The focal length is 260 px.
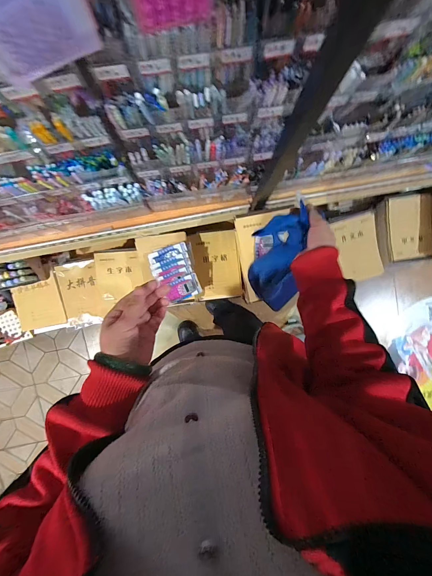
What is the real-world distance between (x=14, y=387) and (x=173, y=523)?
60.34 inches

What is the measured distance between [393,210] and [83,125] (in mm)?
1065

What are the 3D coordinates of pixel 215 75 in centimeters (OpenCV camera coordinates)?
(-0.1, -38.9, 52.5)

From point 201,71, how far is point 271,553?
66.5cm

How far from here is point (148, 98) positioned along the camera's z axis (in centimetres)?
52.9

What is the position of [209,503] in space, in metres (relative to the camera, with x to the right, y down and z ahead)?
(-0.004, 0.139, 0.159)

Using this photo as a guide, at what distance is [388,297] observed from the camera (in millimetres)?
1253

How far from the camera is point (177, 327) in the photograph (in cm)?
128.2

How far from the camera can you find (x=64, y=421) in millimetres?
299

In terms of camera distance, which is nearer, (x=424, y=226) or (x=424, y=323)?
(x=424, y=226)

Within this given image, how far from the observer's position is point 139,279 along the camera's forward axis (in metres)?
0.994

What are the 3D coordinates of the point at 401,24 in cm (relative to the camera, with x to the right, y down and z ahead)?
(30.9, -43.5, 47.0)

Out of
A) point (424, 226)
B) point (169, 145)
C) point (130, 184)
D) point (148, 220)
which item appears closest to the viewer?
point (169, 145)

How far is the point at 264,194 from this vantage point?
69.4 centimetres

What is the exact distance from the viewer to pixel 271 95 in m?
0.528

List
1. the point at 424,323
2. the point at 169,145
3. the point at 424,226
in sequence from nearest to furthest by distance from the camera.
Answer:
the point at 169,145, the point at 424,226, the point at 424,323

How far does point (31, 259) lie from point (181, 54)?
0.823 meters

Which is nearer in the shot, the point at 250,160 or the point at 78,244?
the point at 250,160

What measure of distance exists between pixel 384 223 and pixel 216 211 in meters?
0.694

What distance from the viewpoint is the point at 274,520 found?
129 millimetres

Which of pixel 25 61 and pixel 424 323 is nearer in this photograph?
pixel 25 61

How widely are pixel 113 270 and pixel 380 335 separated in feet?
4.197

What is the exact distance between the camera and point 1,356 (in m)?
1.274
